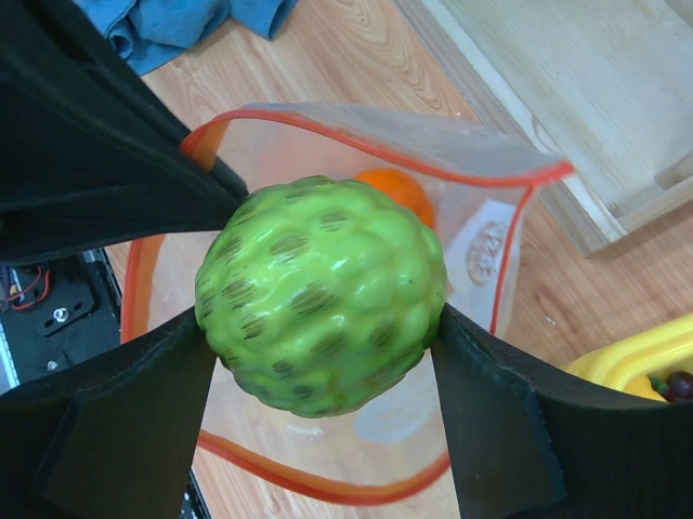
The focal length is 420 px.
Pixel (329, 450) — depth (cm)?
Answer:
37
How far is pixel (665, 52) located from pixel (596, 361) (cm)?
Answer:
42
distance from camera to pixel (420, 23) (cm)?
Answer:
44
